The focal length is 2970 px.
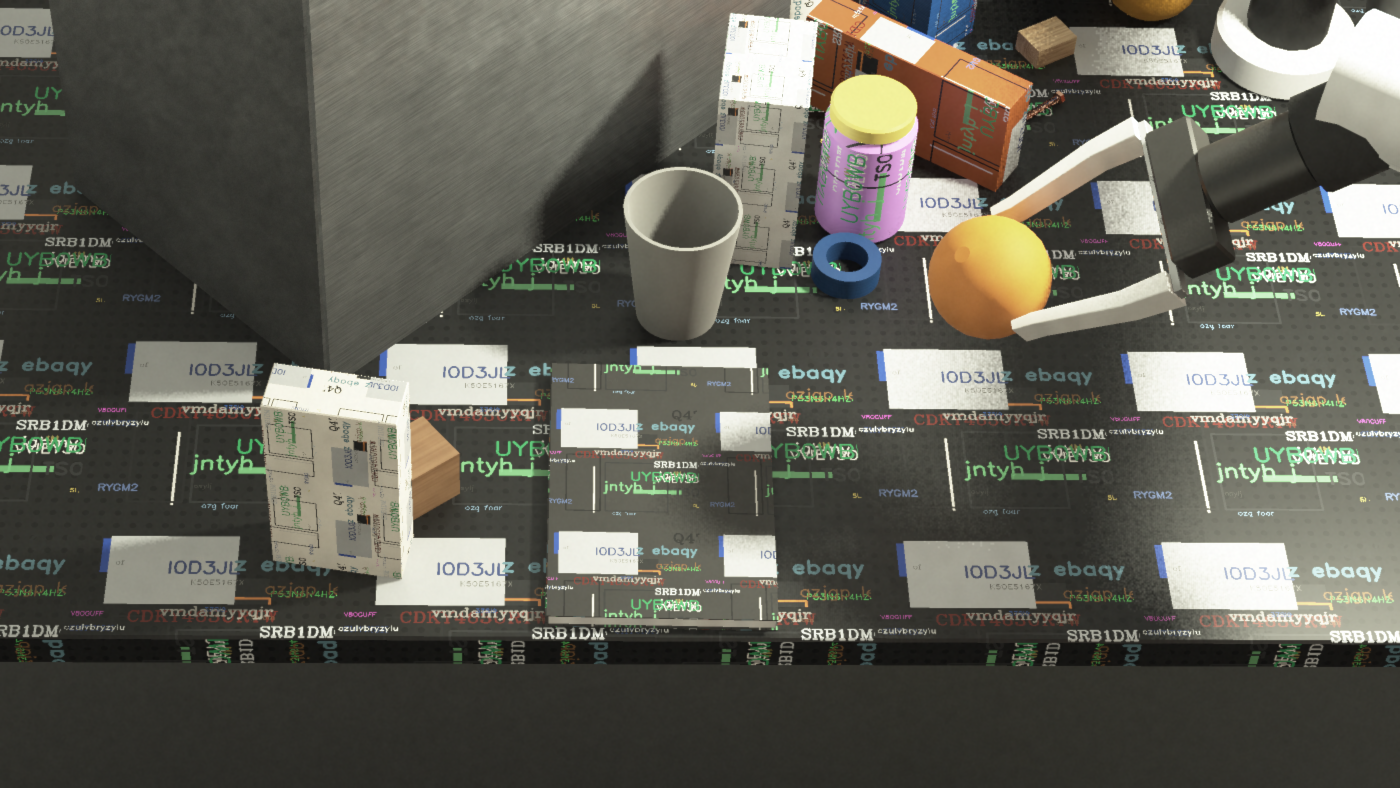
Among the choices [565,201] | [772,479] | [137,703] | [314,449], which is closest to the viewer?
[314,449]

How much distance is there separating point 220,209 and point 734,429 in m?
0.398

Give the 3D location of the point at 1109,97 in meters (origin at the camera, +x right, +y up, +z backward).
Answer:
(0.331, 0.239, -2.399)

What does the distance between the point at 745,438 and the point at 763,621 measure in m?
0.161

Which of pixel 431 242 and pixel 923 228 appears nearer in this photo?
pixel 431 242

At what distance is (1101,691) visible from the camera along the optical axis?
115.45 inches

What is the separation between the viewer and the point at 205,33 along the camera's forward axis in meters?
1.987

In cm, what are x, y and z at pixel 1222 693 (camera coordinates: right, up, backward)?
(51.7, -29.6, -293.9)

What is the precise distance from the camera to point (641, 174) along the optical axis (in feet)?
7.579

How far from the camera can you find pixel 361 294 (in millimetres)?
2106

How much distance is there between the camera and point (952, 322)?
198.9 cm

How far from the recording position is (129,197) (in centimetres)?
220.7

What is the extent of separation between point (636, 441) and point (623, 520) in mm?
73

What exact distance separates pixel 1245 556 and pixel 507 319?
1.849 ft

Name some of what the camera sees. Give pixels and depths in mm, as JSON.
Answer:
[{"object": "book", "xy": [660, 498], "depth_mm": 2076}]

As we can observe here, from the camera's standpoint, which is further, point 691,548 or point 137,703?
point 137,703

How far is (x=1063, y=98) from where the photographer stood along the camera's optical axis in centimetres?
238.5

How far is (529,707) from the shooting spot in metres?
2.882
